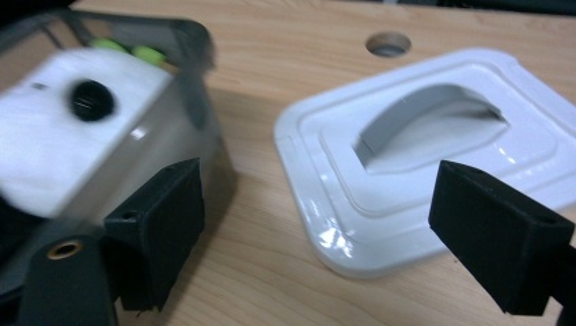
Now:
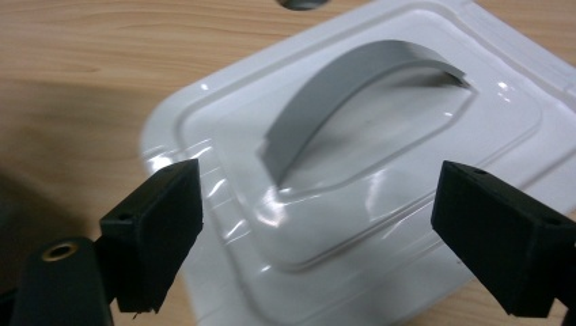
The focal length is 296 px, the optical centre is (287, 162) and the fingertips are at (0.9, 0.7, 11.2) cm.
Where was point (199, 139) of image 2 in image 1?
[312, 133]
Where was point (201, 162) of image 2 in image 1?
[314, 147]
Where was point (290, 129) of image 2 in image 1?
[374, 133]
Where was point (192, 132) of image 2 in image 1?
[307, 128]
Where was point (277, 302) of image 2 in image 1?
[357, 230]
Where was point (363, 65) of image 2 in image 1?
[431, 97]
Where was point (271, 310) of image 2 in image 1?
[352, 233]
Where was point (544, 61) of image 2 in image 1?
[565, 110]
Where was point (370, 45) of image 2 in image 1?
[435, 86]
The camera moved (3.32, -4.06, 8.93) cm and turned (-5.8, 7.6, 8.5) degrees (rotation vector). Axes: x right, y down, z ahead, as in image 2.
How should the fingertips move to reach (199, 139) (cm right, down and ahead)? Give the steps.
In image 1: (312, 133)
Lens distortion: small
Corrected for the turn = (312, 133) rotated by (5.8, -7.6, -8.5) degrees = (266, 102)
Shift in x = 266 − 199 = 67 px
Pixels from centre = 266 − 287 = -21 px
Depth = (focal length × move right − pixels from centre × move ahead) ÷ shift = (296 × 3.32 − (-21) × 8.93) ÷ 67 = (982.72 − (-187.53)) ÷ 67 = 1170.25 ÷ 67 = 17.5 cm
Right of the camera = (x − centre x) × depth ÷ focal length = (199 − 287) × 17.5 ÷ 296 = -5.2 cm
Down from the camera = (y − centre y) × depth ÷ focal length = (139 − 162) × 17.5 ÷ 296 = -1.4 cm
Offset = (right, down, depth) − fingertips = (-5.2, -1.4, 17.5) − (0.9, 0.7, 11.2) = (-6.1, -2.1, 6.3) cm
Between the fingers? no
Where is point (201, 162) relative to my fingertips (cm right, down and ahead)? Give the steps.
In image 1: (314, 147)
Lens distortion: small
Corrected for the turn = (314, 147) rotated by (5.8, -7.6, -8.5) degrees = (270, 116)
Shift in x = 270 − 201 = 69 px
Pixels from centre = 270 − 287 = -17 px
Depth = (focal length × move right − pixels from centre × move ahead) ÷ shift = (296 × 3.32 − (-17) × 8.93) ÷ 69 = (982.72 − (-151.81)) ÷ 69 = 1134.53 ÷ 69 = 16.4 cm
Right of the camera = (x − centre x) × depth ÷ focal length = (201 − 287) × 16.4 ÷ 296 = -4.8 cm
Down from the camera = (y − centre y) × depth ÷ focal length = (162 − 162) × 16.4 ÷ 296 = 0.0 cm
Offset = (right, down, depth) − fingertips = (-4.8, 0.0, 16.4) − (0.9, 0.7, 11.2) = (-5.7, -0.7, 5.2) cm
Between the fingers? no
